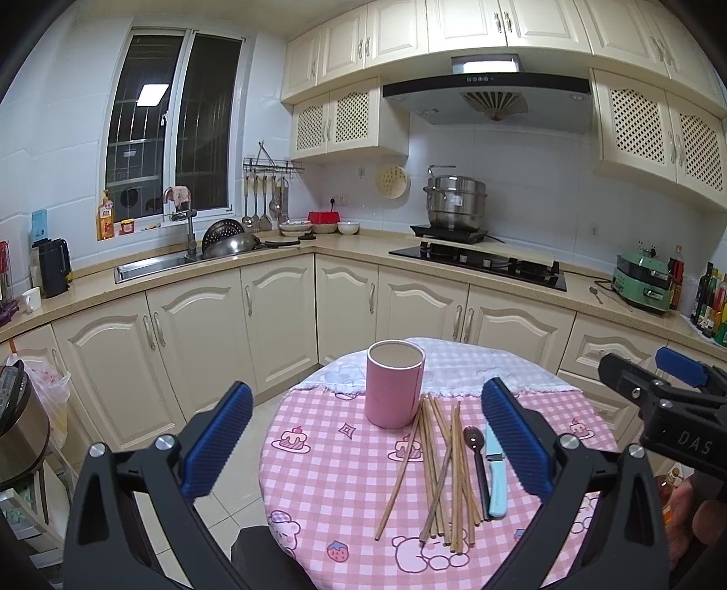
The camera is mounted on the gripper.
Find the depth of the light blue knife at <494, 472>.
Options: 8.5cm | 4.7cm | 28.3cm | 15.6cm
28.3cm
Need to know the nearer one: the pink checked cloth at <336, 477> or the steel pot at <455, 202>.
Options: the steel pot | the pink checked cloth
the pink checked cloth
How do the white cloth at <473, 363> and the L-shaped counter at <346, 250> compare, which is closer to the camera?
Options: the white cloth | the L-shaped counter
the white cloth
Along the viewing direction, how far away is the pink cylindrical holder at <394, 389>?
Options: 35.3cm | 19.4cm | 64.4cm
35.3cm
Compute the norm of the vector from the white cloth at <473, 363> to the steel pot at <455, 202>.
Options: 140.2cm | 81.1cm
81.1cm
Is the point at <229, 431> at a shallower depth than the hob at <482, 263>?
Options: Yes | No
Yes
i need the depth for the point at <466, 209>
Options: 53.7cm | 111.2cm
111.2cm
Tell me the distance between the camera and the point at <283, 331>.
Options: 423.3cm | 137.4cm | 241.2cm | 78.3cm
137.4cm
